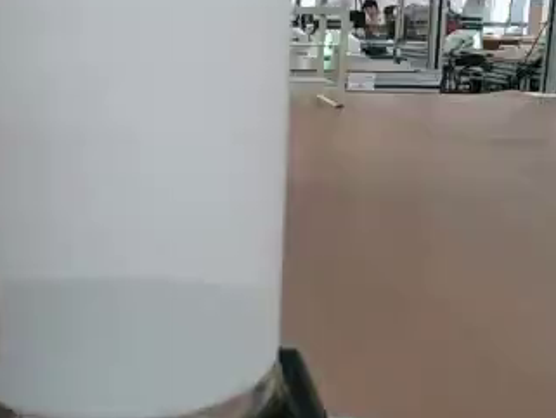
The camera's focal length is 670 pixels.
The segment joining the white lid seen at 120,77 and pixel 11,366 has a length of 1.9 inches.
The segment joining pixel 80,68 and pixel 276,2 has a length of 1.3 inches.
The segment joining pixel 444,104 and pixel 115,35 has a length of 46.0 inches.
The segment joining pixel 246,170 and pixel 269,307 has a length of 1.0 inches.
